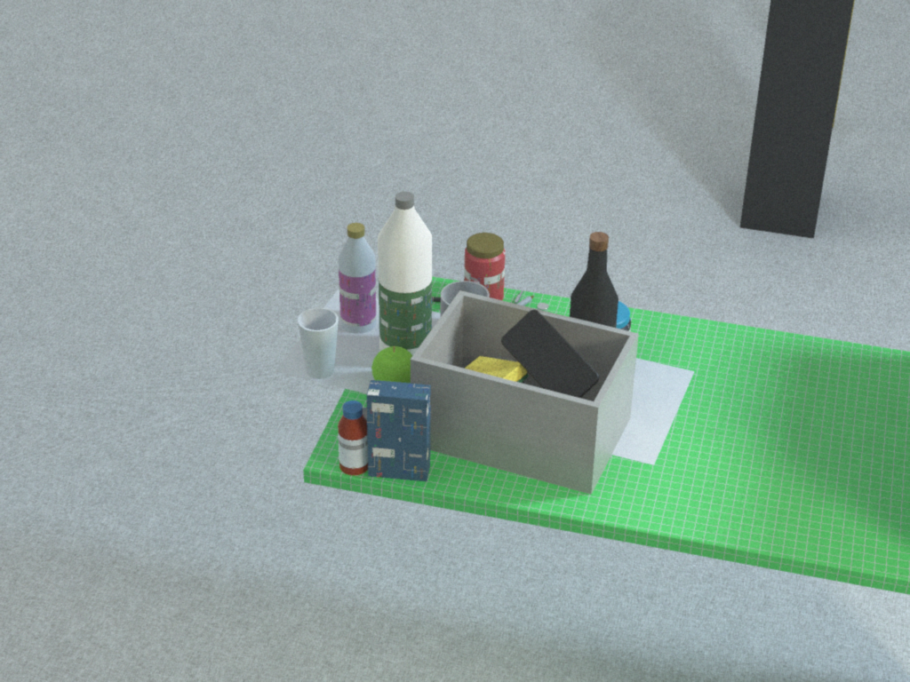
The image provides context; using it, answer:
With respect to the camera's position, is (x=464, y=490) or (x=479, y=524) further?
(x=479, y=524)

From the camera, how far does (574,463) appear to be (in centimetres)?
249.3

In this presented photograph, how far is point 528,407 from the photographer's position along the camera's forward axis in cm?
246.5

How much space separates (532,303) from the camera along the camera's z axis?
2.922 metres

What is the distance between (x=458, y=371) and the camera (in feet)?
8.133

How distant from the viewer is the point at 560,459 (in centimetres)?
249.9

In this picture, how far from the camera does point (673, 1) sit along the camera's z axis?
5866mm

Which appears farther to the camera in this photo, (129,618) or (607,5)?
(607,5)

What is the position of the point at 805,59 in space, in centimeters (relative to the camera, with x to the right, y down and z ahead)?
(91.8, -73.9, 431.1)

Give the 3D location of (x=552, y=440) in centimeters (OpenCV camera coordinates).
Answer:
(14.7, 15.1, 248.4)

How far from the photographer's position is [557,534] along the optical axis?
363.4 cm

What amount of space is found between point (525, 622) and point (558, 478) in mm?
973

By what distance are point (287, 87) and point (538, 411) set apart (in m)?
3.063

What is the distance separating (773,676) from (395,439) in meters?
1.215

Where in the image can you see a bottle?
(353, 440)

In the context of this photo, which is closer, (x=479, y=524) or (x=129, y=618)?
(x=129, y=618)

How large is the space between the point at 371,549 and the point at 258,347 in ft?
2.615

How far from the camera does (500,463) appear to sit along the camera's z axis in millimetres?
2550
